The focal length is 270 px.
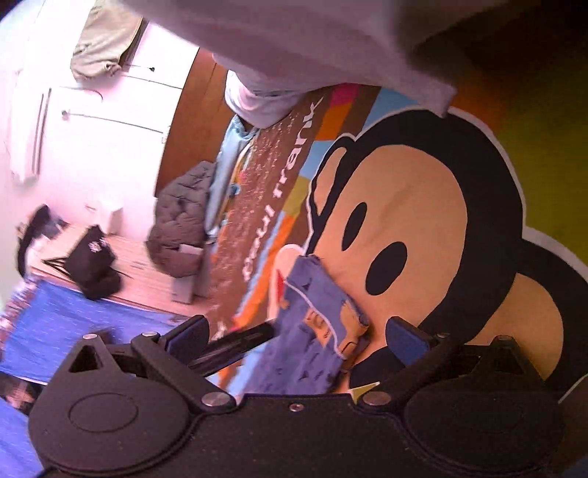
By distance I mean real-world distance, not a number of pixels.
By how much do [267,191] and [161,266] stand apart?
155.1 cm

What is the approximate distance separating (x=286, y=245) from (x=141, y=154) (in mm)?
1902

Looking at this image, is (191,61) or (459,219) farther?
(191,61)

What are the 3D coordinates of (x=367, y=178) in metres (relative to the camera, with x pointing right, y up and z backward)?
(0.065, 0.069, -0.239)

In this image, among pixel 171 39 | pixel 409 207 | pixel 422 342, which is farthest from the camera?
pixel 171 39

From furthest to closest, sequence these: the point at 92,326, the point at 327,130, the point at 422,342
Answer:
1. the point at 92,326
2. the point at 327,130
3. the point at 422,342

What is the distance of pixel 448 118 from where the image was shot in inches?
5.87

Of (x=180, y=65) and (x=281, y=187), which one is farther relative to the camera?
(x=180, y=65)

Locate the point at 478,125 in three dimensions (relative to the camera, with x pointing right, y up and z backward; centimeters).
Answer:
(10.8, 7.7, -12.4)

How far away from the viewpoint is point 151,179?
1.845m

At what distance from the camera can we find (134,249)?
1940 millimetres

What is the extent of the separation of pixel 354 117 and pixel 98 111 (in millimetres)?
2168

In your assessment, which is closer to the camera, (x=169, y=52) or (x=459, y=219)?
(x=459, y=219)

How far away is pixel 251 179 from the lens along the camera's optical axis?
954 mm

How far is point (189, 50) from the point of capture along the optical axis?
141.2cm

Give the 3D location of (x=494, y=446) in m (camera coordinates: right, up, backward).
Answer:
(0.039, -0.038, -0.033)

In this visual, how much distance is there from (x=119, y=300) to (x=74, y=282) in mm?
344

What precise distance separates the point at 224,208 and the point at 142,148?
3.054 feet

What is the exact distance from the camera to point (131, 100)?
1.500 meters

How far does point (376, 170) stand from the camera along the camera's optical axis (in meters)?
0.226

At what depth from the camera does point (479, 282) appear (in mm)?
113

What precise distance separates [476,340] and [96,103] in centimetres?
238.4

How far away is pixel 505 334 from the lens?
0.091 metres
